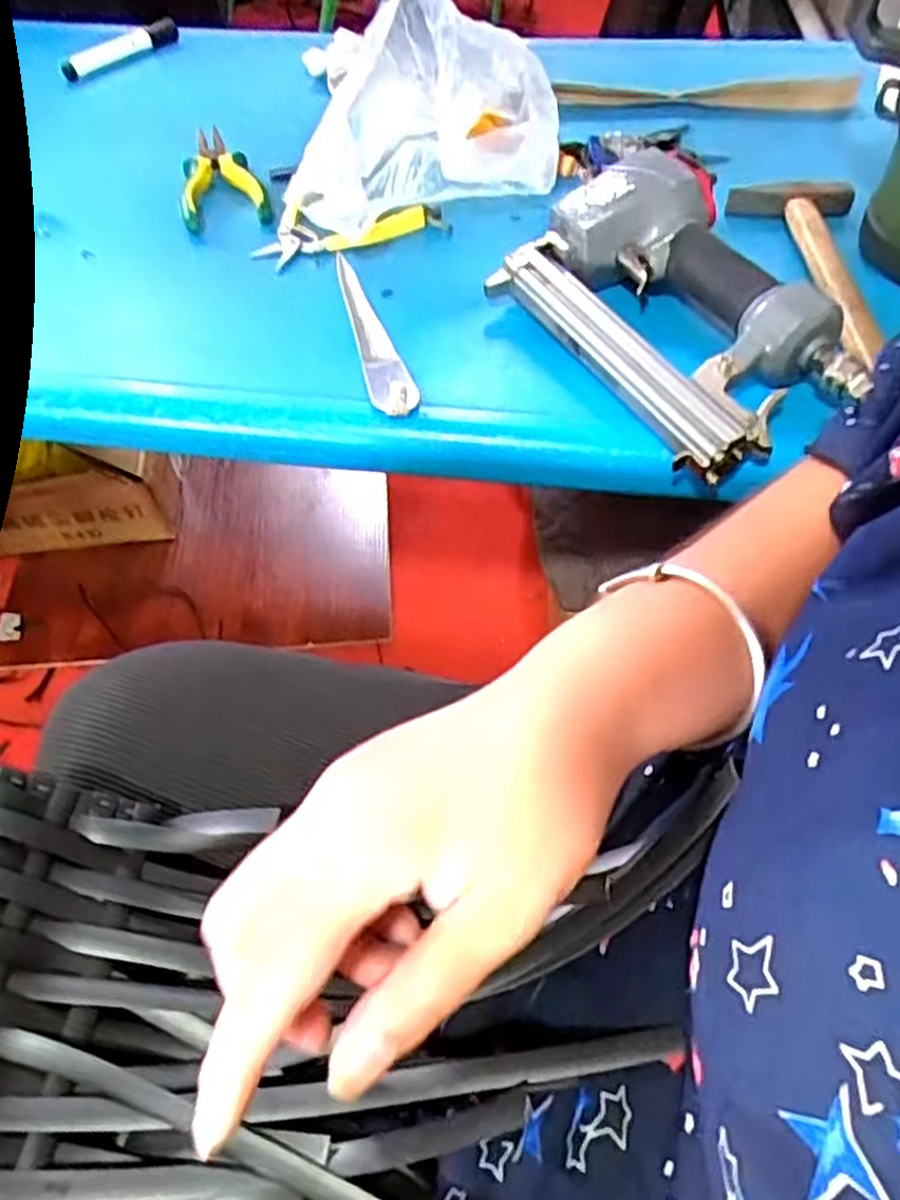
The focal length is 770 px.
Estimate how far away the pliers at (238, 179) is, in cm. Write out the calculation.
Opposite edges: (198, 133), (198, 232)
Real size parallel to the image plane: about 8.2 cm
Size in pixels = 232 - 133 = 99 px
Distance = focal length * real size / size in pixels = 770 * 8.2 / 99 = 63.8 cm
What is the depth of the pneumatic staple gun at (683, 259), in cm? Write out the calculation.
Opposite edges: (601, 169), (848, 404)
Real size parallel to the image plane: about 21.7 cm
Size in pixels = sqrt((848 - 601)^2 + (404 - 169)^2) = 341 px
Distance = focal length * real size / size in pixels = 770 * 21.7 / 341 = 49.0 cm
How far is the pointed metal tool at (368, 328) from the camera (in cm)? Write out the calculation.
Opposite edges: (335, 257), (416, 409)
Real size parallel to the image plane: about 11.6 cm
Size in pixels = sqrt((416 - 335)^2 + (409 - 257)^2) = 172 px
Distance = focal length * real size / size in pixels = 770 * 11.6 / 172 = 51.9 cm
